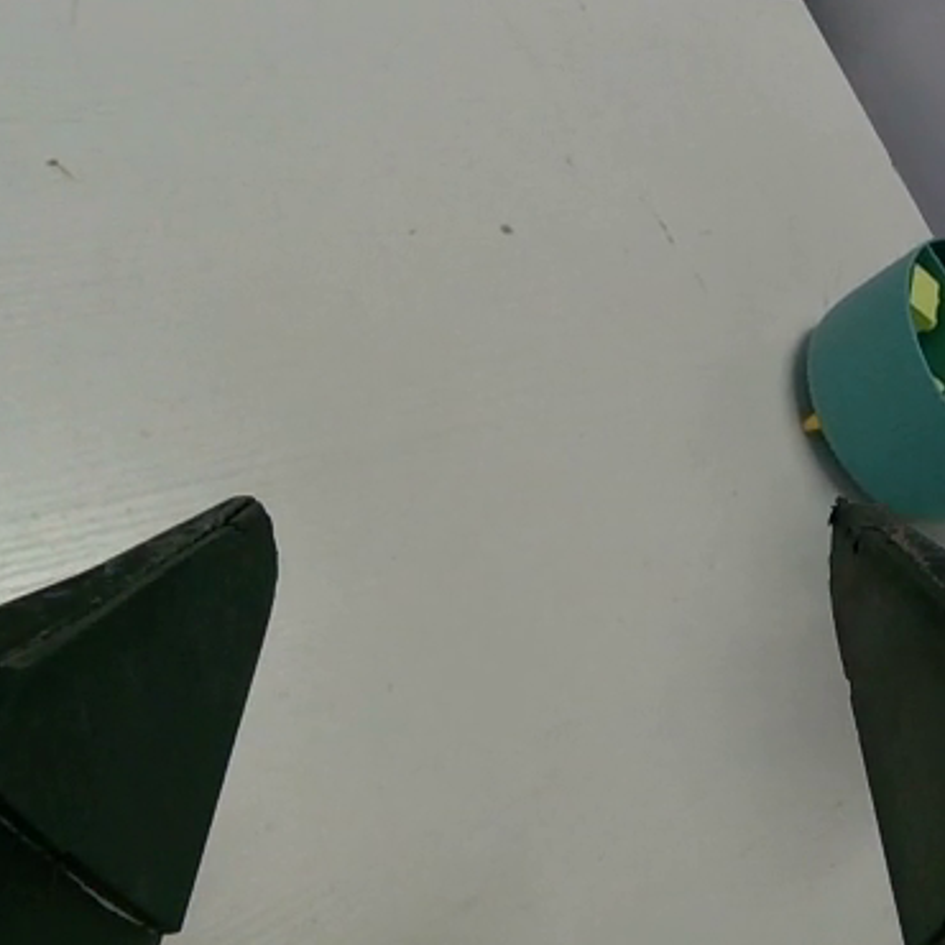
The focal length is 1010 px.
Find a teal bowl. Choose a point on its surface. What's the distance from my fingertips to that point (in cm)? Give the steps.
Where the fingertips would meet: pixel (547, 524), depth ≈ 14.9 cm
Teal bowl: pixel (890, 425), depth ≈ 51.8 cm
Ahead = object depth − fingertip depth = 51.8 − 14.9 = 36.9 cm
Right of the fingertips ≈ 16.4 cm
Down from the fingertips ≈ -0.9 cm
Straight-line distance = √(ahead² + right² + down²) = √(36.9² + 16.4² + (-0.9)²) = 40.4 cm
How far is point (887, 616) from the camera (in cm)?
12.0
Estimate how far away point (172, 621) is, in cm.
11.5
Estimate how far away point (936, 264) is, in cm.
54.8
